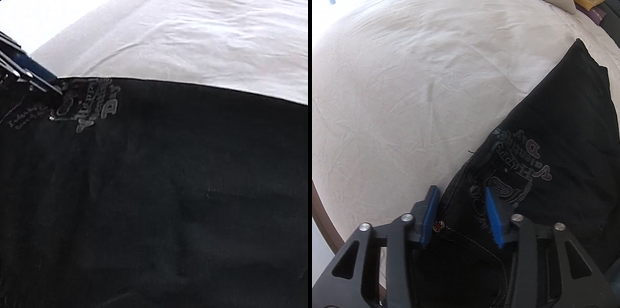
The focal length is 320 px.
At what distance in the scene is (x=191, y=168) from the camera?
221 mm

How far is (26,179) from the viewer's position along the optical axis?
0.234 m

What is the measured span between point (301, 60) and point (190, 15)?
0.567ft

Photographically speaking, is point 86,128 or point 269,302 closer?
point 269,302

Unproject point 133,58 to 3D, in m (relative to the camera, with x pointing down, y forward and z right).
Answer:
(-0.108, 0.354, -0.023)

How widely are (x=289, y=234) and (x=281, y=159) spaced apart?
0.060 meters

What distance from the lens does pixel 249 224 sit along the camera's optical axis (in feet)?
0.613

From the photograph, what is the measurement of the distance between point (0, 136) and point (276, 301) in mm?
257

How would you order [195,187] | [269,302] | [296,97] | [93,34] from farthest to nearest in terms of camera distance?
[93,34] > [296,97] > [195,187] > [269,302]

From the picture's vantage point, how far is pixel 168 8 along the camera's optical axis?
0.456 meters

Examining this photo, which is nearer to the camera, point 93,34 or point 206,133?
point 206,133

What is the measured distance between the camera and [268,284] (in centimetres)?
15.3

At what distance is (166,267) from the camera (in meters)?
0.167

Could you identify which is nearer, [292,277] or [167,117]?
[292,277]

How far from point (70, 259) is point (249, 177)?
0.126 m

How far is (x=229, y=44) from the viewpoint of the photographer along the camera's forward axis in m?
0.358

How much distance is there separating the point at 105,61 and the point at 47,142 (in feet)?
0.469

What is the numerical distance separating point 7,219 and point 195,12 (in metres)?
0.369

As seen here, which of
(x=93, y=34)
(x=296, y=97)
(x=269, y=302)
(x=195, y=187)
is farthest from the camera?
(x=93, y=34)

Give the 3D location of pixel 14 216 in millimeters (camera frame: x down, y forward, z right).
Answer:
(39, 212, -98)

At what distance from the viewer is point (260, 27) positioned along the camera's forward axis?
0.389 m

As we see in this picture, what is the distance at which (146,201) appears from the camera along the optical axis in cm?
20.6

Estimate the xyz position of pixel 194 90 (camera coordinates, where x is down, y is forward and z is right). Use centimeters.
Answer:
(-5.5, 27.2, 3.3)
